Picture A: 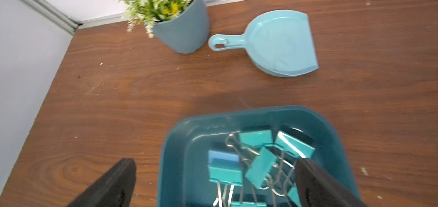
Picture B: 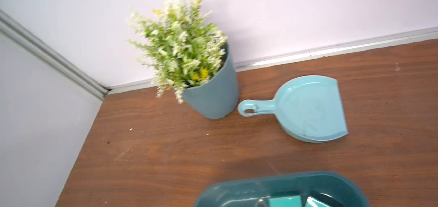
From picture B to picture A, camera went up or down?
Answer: Down
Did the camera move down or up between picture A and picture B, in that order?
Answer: Up
